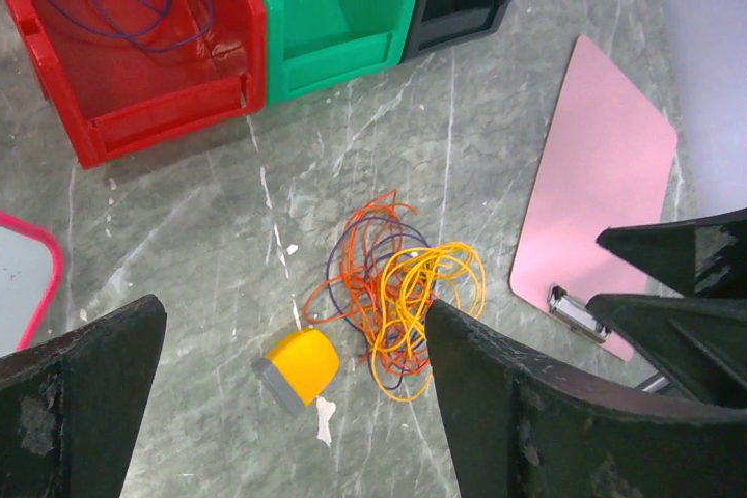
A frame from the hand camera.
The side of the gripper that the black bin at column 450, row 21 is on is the right.
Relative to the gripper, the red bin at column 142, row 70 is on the left.
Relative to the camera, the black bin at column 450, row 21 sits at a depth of 35.6 cm.
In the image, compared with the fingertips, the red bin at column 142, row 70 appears higher.
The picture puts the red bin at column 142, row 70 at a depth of 29.1 cm.
